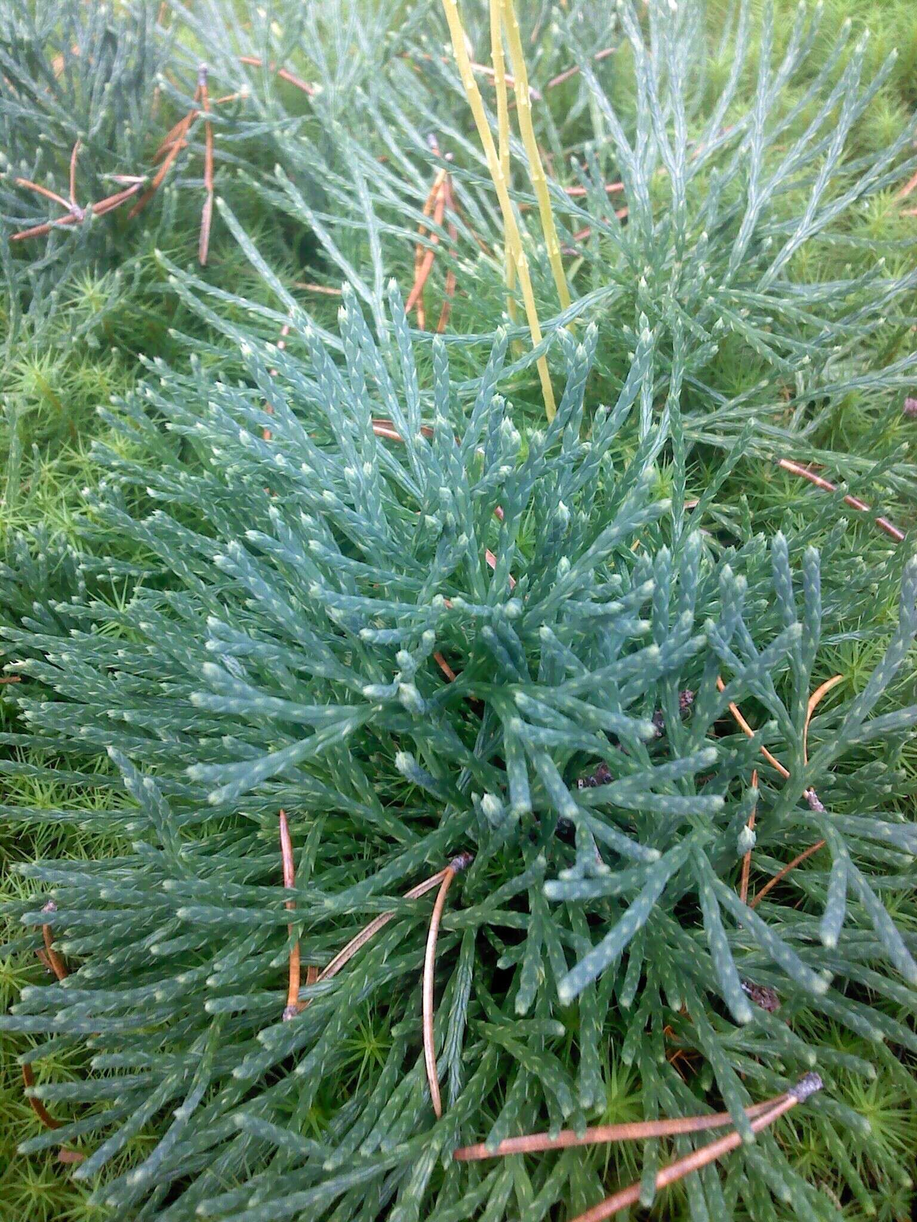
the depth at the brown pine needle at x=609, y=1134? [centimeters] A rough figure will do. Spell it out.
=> thirteen centimetres
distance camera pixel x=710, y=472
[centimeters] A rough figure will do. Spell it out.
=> eighteen centimetres
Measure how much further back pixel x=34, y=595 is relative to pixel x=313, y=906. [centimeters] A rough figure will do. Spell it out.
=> four centimetres
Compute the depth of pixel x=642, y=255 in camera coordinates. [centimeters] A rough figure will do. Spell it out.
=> eighteen centimetres
